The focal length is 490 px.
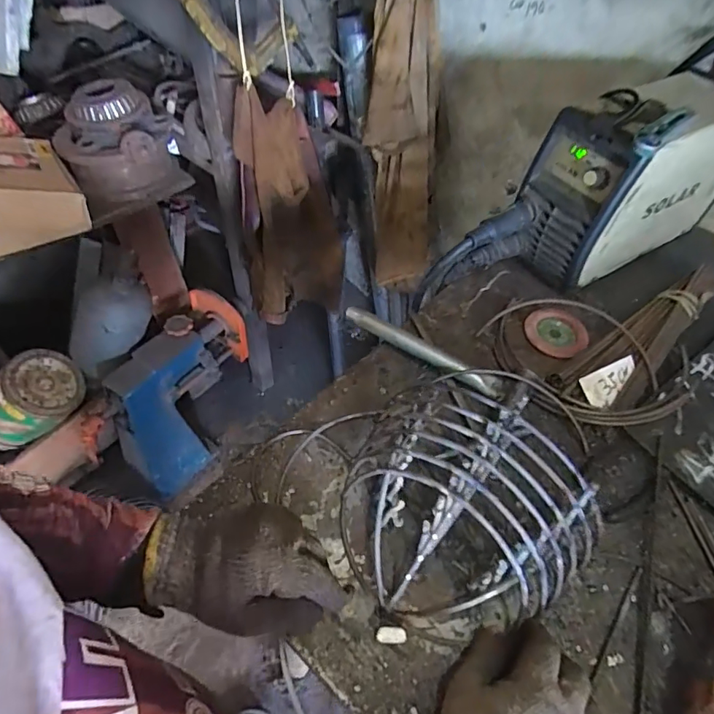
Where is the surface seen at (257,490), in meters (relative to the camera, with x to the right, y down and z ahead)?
(-0.101, 0.134, 0.508)

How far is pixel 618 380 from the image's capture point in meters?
0.595

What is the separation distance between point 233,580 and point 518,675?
0.737ft

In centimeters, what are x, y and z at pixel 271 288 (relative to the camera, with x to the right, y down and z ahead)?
(-19.9, -16.2, 115.8)

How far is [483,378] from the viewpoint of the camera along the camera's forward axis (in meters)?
0.579

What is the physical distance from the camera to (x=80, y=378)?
48.33 inches

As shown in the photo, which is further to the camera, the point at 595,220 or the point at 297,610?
the point at 595,220

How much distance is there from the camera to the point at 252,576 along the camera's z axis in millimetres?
385

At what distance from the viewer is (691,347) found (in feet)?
2.092

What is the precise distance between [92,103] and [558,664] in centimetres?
109.4

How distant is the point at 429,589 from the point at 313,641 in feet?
0.373

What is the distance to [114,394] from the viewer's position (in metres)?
1.143

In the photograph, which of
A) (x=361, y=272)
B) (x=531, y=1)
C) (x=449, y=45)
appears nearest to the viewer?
(x=531, y=1)

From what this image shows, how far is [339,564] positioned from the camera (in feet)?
1.535

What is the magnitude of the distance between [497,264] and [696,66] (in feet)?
1.396

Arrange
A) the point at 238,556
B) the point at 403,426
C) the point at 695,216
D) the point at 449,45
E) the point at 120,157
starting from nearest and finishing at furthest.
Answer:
the point at 238,556
the point at 403,426
the point at 695,216
the point at 120,157
the point at 449,45

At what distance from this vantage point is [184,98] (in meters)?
1.117

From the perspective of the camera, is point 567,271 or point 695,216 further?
point 695,216

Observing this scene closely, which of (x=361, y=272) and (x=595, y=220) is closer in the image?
(x=595, y=220)

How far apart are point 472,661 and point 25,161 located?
107.7 cm

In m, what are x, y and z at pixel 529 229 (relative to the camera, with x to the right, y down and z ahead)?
(0.246, -0.182, 0.689)

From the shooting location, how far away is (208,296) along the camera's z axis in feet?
4.311

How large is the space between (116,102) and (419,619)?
1.004 meters
